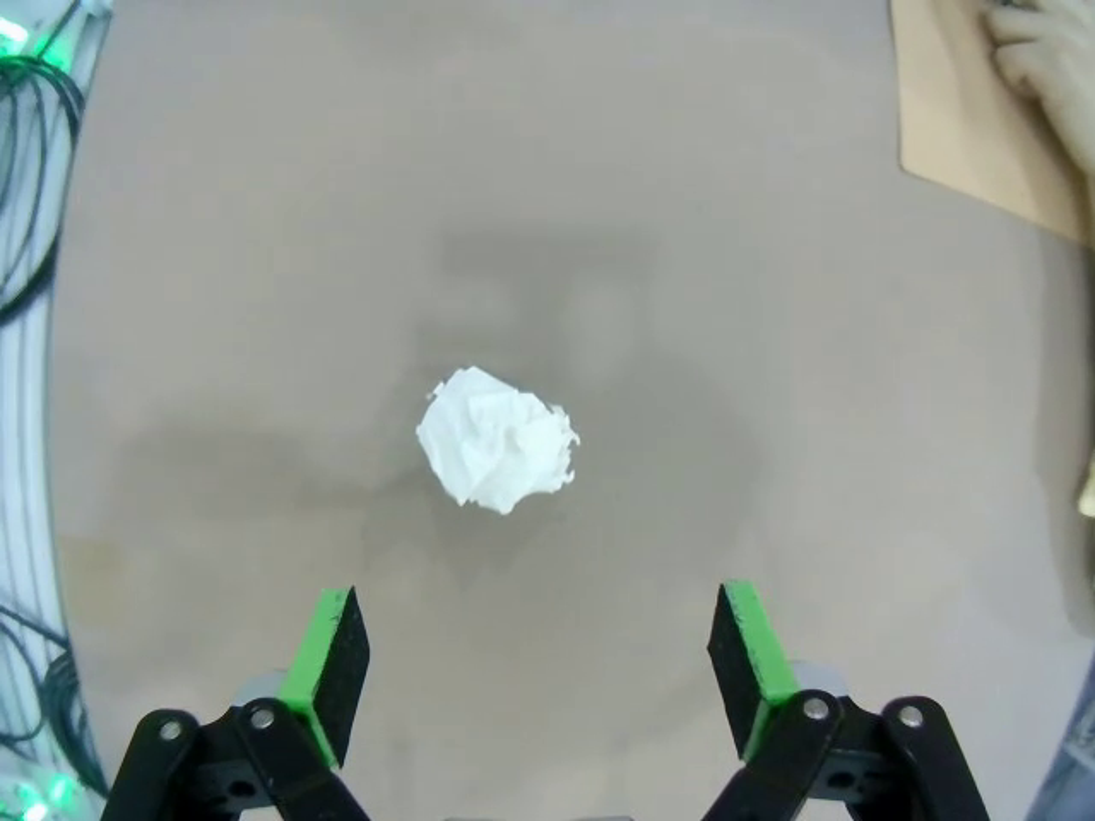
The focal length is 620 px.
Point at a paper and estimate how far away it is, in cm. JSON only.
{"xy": [497, 445], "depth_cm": 19.9}
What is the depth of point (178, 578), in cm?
22.8
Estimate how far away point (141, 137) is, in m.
0.205
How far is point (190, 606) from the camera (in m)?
0.229
